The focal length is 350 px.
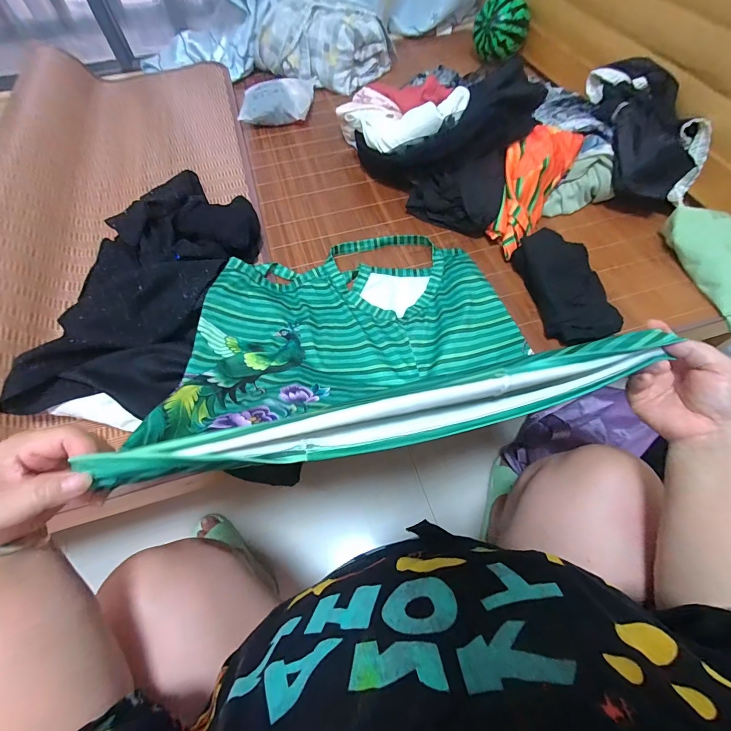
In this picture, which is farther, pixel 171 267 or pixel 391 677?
pixel 171 267

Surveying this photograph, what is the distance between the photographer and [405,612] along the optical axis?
0.784 ft

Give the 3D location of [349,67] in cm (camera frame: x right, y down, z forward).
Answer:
(-4.4, -81.1, 95.1)

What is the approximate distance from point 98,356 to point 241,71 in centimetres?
105.0

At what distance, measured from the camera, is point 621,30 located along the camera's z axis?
0.837 m

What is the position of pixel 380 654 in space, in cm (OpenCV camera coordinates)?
(0.9, 17.8, 21.6)

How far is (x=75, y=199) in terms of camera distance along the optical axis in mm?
751

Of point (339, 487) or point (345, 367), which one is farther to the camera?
point (339, 487)

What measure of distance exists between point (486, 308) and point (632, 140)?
1.392 ft

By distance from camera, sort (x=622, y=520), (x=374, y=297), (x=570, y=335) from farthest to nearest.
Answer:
(x=374, y=297), (x=570, y=335), (x=622, y=520)

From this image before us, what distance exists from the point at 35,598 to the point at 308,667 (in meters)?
0.219

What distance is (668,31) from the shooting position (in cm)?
74.7

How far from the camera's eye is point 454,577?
0.268 m

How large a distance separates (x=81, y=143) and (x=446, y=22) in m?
1.208

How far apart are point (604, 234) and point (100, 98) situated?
54.28 inches

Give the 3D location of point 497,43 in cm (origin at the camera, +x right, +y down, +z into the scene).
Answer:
(37.8, -92.2, 100.2)

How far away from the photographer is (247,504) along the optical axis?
2.537 ft

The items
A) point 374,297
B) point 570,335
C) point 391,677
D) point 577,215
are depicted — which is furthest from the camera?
point 577,215

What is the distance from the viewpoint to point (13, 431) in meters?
0.484

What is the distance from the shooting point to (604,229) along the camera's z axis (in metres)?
0.676

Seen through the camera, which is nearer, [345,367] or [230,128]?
[345,367]

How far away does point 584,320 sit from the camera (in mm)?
525

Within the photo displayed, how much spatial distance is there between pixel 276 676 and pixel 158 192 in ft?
2.359
